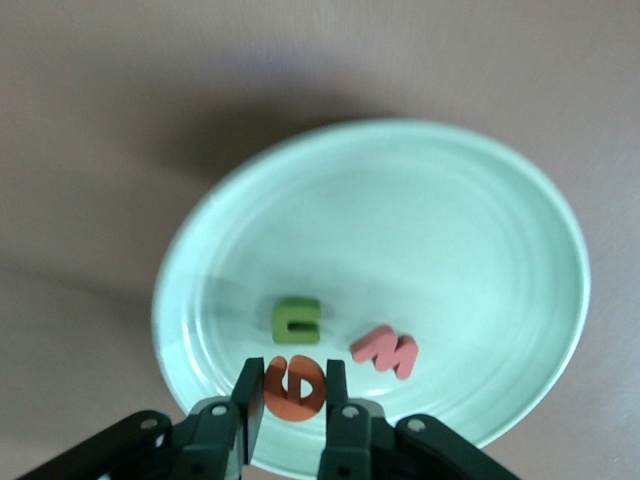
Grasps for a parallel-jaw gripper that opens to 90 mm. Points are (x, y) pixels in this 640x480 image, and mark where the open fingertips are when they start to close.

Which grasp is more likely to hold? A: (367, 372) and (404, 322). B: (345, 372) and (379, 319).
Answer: A

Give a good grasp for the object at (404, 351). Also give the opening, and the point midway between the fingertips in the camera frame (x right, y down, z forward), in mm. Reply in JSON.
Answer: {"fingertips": [[370, 376], [410, 321]], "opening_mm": 41, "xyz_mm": [36, 58, 207]}

